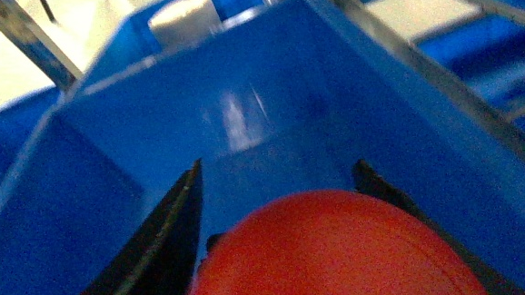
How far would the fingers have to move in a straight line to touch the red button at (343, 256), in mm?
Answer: 41 millimeters
